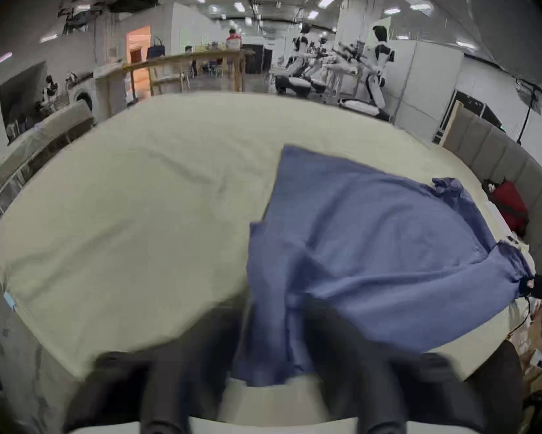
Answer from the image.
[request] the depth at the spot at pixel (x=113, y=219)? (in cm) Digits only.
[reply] 22.6
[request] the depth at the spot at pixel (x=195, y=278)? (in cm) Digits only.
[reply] 18.9
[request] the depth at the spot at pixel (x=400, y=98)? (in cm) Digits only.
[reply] 230.5
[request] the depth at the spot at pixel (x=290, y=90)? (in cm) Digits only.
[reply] 303.9
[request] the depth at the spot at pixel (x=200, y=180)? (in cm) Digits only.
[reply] 30.3
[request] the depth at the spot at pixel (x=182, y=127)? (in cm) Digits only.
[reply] 47.5
